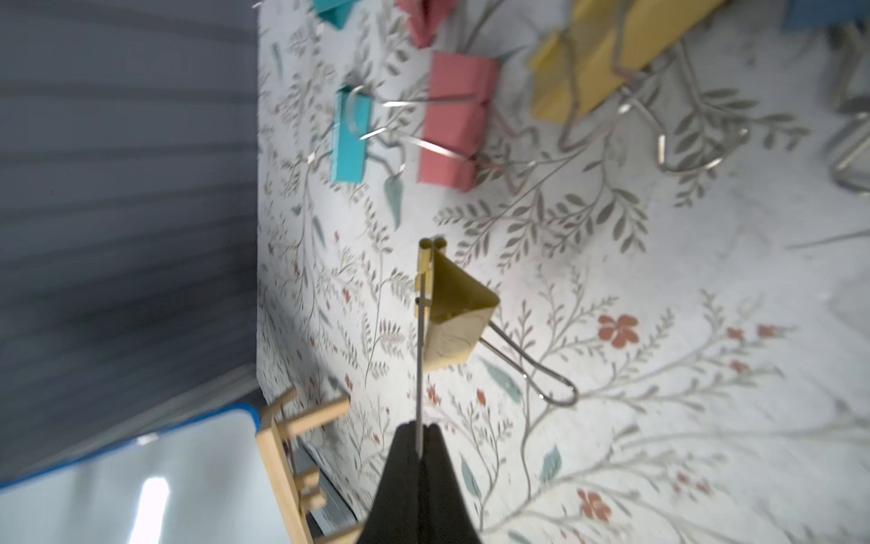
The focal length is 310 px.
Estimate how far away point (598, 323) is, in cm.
12.3
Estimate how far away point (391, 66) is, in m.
0.164
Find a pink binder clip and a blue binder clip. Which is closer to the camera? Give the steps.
Pink binder clip: at (463, 76), depth ≈ 12.2 cm
Blue binder clip: at (336, 19), depth ≈ 17.4 cm
Comparison: 12.2 < 17.4
Closer to the camera: pink binder clip
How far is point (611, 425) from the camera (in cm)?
13.0
